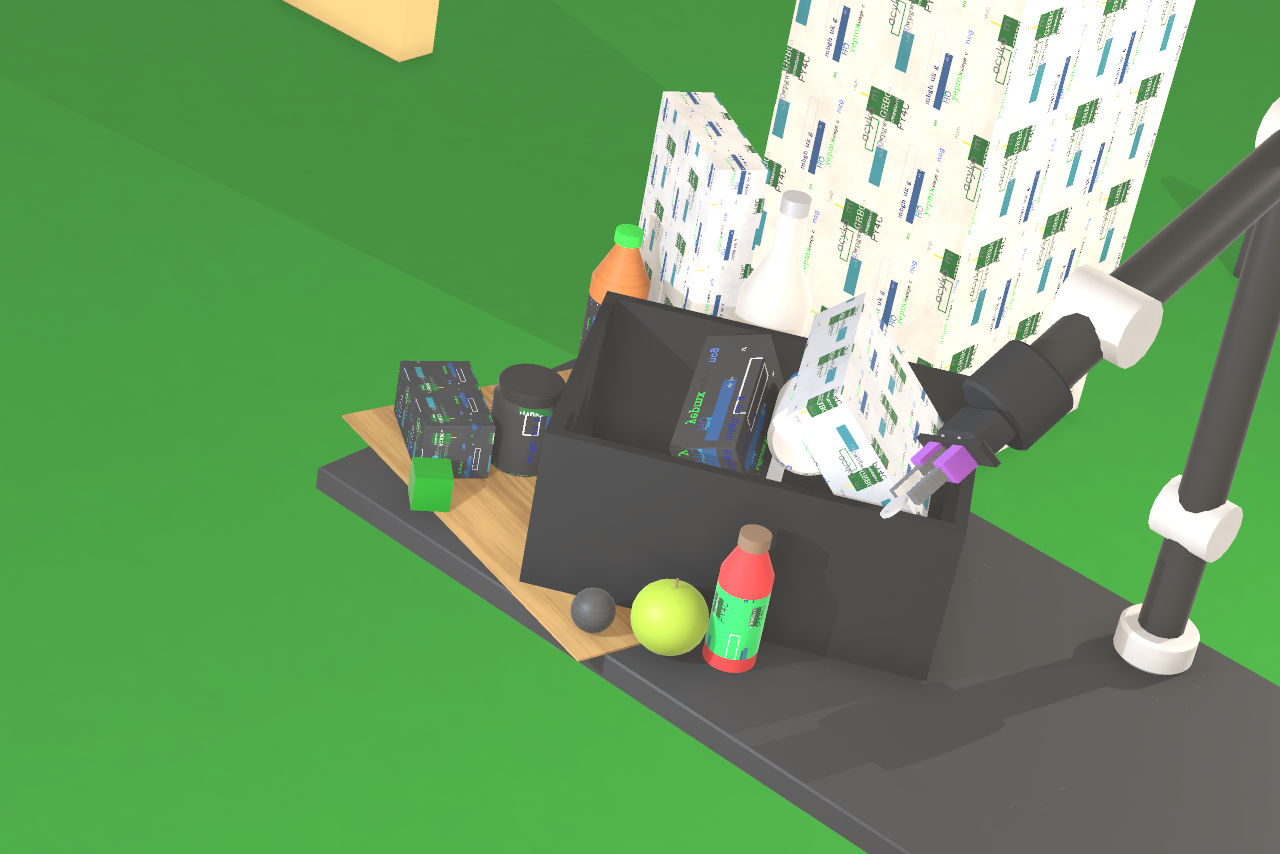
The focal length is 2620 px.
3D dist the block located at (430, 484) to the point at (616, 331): 0.3 m.
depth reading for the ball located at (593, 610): 2.4 m.
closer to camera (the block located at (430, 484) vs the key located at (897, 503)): The key.
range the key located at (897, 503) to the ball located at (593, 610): 0.5 m.
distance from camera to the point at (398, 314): 4.7 m.
